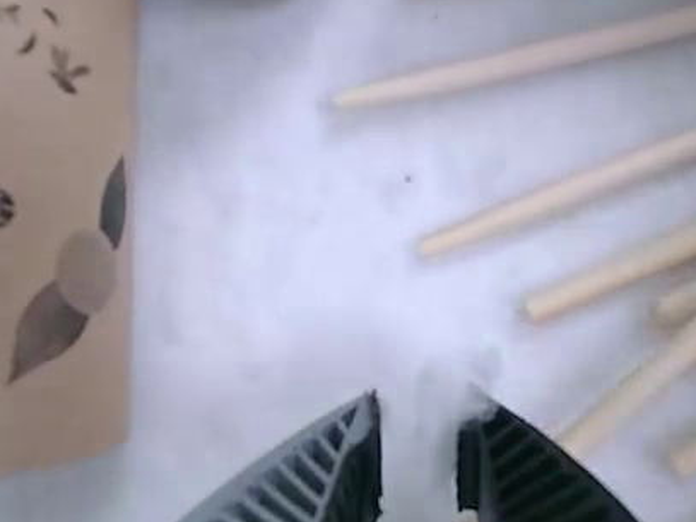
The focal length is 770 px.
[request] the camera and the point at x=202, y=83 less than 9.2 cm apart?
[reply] No.
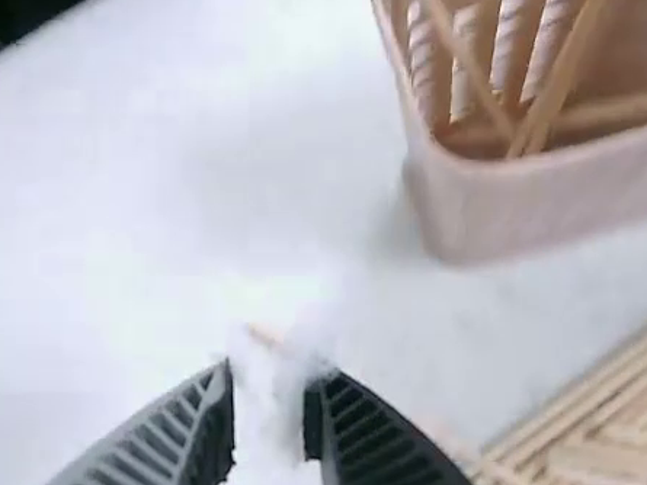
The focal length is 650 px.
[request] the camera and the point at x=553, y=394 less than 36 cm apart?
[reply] Yes.
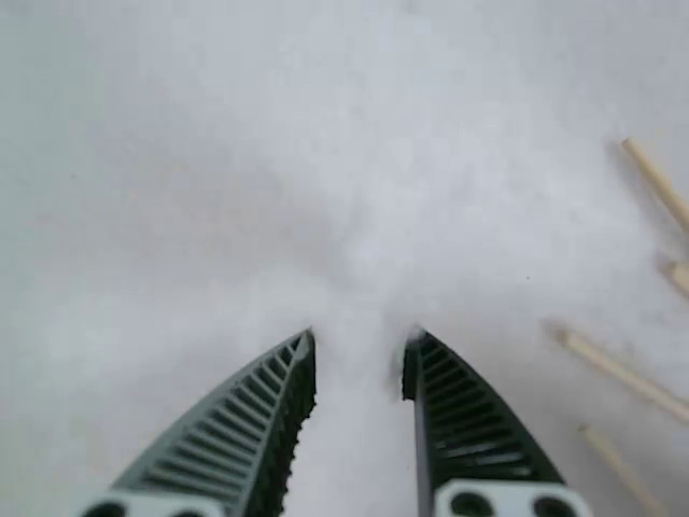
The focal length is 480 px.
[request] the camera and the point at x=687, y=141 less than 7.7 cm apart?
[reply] No.
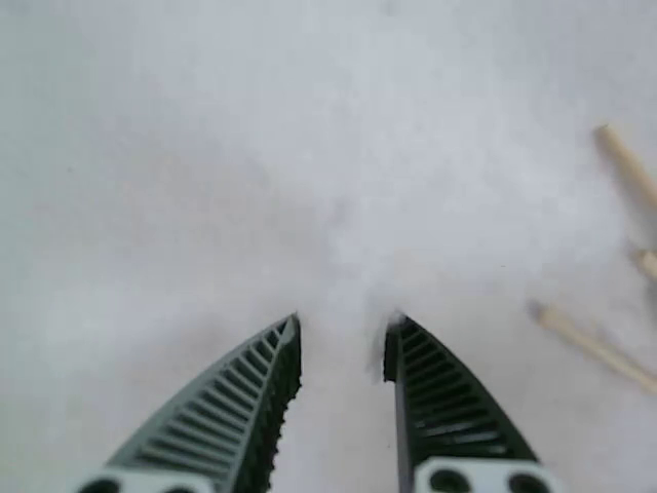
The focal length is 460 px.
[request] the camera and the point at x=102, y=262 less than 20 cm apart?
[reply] Yes.
